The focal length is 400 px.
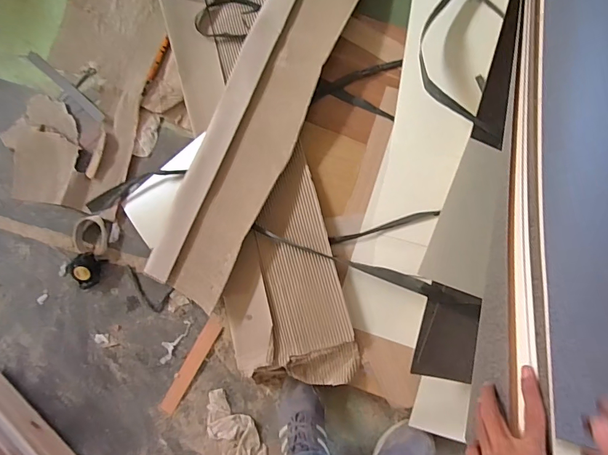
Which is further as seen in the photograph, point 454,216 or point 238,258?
point 238,258

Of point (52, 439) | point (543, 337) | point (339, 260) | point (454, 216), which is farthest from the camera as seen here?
point (52, 439)

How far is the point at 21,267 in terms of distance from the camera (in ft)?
3.080

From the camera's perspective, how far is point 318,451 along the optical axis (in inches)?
31.61

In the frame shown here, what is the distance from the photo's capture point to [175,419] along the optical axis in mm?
913

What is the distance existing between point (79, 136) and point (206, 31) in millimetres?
382

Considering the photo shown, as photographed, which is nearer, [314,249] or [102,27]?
[314,249]

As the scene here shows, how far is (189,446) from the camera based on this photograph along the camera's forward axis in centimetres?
91.5

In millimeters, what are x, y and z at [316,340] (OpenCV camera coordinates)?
(25, 227, 807)

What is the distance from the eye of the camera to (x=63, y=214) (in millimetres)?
928

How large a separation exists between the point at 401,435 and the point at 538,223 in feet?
1.924

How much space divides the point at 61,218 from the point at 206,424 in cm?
57.8

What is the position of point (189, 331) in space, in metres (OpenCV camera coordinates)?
(-0.260, 0.237, 0.918)

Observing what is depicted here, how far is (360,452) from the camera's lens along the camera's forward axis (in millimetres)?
878

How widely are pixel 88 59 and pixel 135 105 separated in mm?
162

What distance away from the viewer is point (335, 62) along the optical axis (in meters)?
0.823

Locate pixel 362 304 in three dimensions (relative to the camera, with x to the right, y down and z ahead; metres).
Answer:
(0.116, 0.153, 0.805)

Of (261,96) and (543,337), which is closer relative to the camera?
(543,337)

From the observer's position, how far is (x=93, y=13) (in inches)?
36.79

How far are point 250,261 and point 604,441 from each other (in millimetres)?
614

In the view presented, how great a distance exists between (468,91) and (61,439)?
115.7 cm

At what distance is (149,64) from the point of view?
91.1 centimetres

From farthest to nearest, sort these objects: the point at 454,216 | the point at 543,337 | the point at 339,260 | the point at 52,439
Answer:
the point at 52,439 > the point at 339,260 > the point at 454,216 > the point at 543,337
